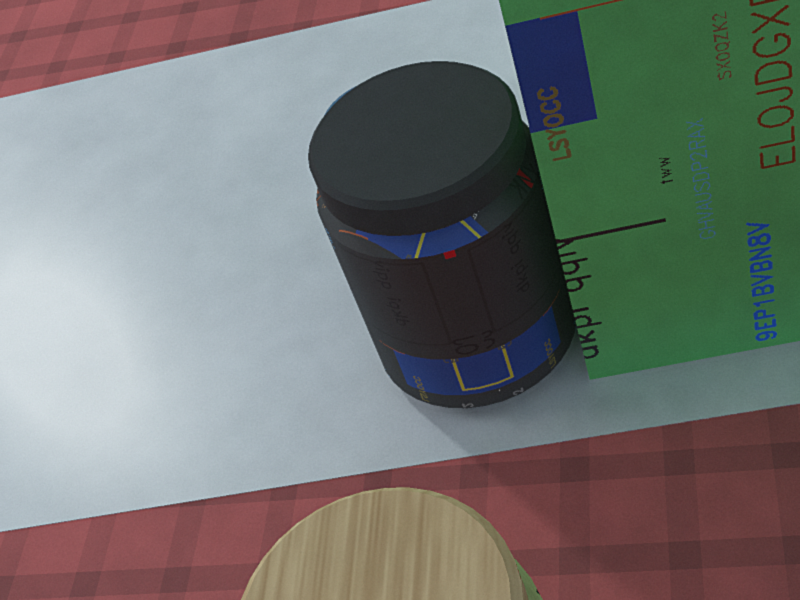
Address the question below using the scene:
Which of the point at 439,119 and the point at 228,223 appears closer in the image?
the point at 439,119

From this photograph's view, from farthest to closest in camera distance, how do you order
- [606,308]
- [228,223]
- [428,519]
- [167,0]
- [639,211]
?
[167,0], [228,223], [606,308], [639,211], [428,519]

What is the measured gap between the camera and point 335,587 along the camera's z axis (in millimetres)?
249

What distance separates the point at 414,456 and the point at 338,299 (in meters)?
0.085

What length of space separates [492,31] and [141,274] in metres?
0.195

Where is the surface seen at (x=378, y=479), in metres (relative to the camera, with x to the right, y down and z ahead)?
(-0.007, 0.061, 0.435)

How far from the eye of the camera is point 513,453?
0.428 metres

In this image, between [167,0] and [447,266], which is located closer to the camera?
[447,266]

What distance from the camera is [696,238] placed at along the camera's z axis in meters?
0.390

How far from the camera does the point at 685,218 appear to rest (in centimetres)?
38.3

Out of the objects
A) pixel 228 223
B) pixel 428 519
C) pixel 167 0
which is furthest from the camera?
pixel 167 0

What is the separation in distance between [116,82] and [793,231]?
0.371 meters

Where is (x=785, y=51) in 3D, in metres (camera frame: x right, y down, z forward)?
(0.103, -0.066, 0.339)

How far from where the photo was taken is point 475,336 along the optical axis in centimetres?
41.0

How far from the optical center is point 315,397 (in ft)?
1.530

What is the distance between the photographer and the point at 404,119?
395 millimetres

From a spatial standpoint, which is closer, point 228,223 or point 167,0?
point 228,223

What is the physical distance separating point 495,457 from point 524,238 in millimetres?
80

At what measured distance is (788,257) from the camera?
1.303 feet

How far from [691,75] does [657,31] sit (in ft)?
0.061

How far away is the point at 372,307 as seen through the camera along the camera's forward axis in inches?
16.30

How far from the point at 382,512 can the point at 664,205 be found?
16.3 cm

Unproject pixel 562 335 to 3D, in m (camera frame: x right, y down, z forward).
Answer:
(0.056, 0.012, 0.436)
